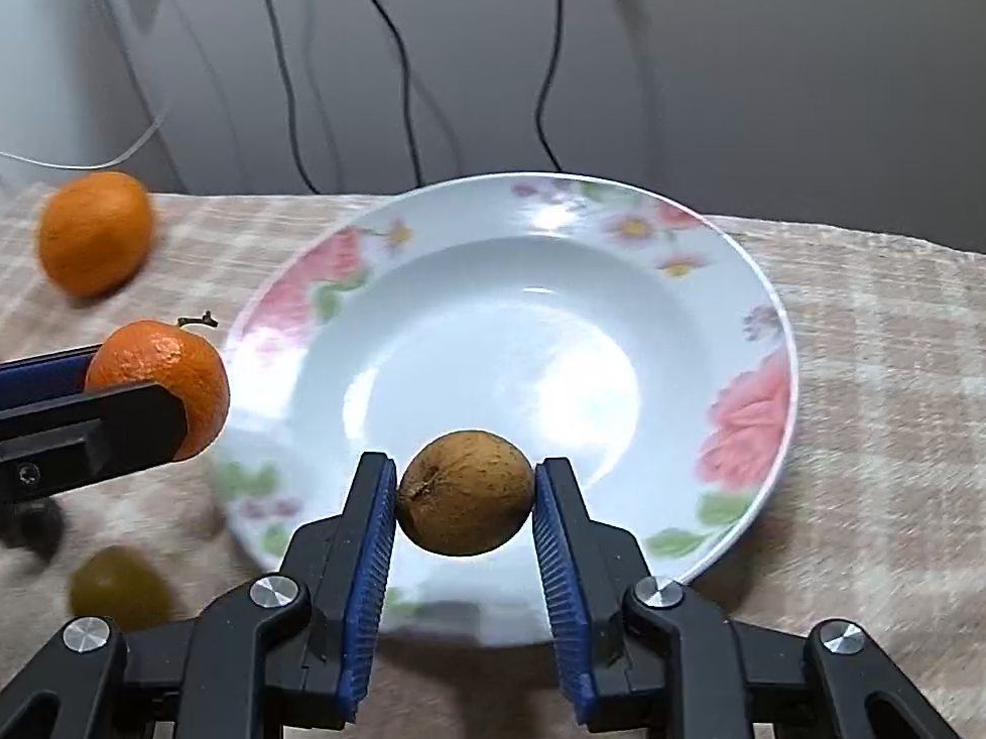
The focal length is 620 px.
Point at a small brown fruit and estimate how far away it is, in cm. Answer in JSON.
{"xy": [466, 488], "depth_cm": 10.8}
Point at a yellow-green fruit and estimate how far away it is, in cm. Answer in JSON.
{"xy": [119, 588], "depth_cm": 14.5}
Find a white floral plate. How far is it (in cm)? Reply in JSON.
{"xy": [584, 320], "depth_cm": 21.2}
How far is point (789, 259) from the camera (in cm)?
22.8
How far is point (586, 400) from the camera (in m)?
0.190
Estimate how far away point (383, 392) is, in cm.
20.7
